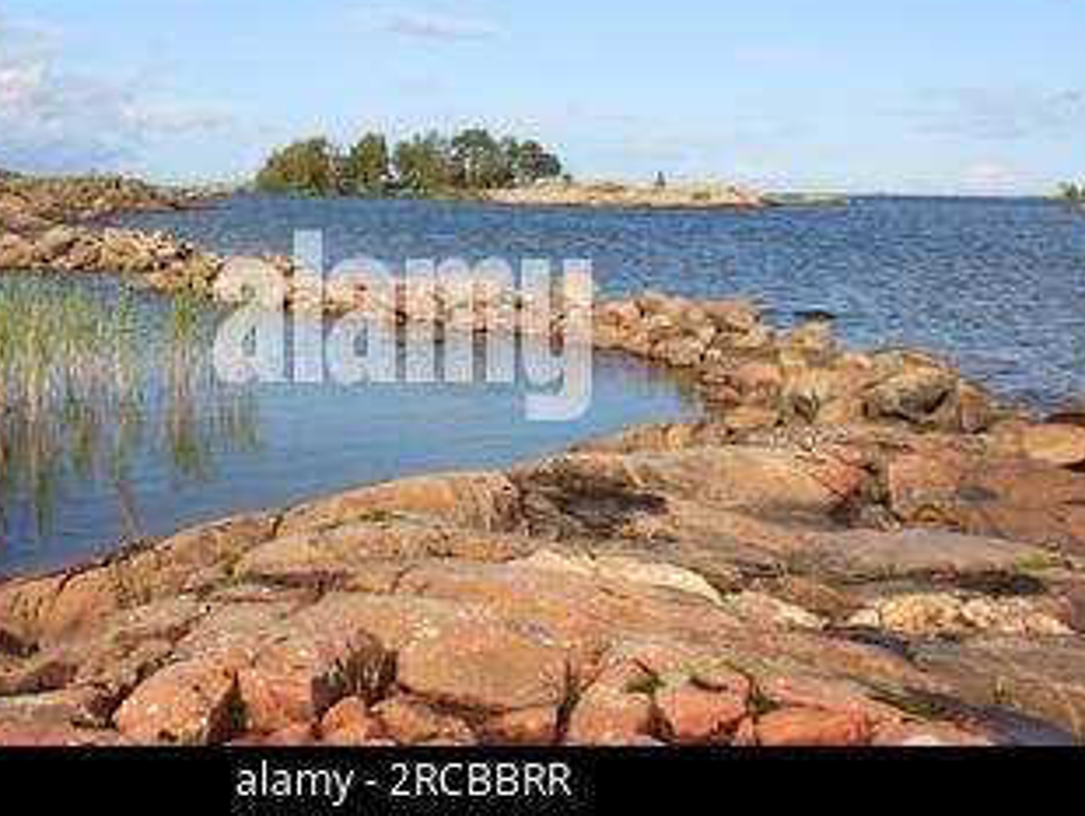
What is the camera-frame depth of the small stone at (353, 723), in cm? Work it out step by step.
Edges: (319, 727), (382, 727)
Actual span across the line of sight ≈ 24.1 cm
Span in the image = 382 − 319 = 63 px
Focal length ≈ 1400 px
Distance from the camera = focal length × actual span / span in the image = 1400 × 24.1 / 63 = 535.6 cm
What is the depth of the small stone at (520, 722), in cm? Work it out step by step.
Edges: (481, 729), (558, 724)
Actual span across the line of sight ≈ 30.1 cm
Span in the image = √((558 − 481)² + (729 − 724)²) = 77 px
Distance from the camera = focal length × actual span / span in the image = 1400 × 30.1 / 77 = 547.3 cm
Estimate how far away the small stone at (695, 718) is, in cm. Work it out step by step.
Edges: (654, 708), (747, 708)
Actual span across the line of sight ≈ 35.5 cm
Span in the image = 747 − 654 = 93 px
Distance from the camera = focal length × actual span / span in the image = 1400 × 35.5 / 93 = 534.4 cm
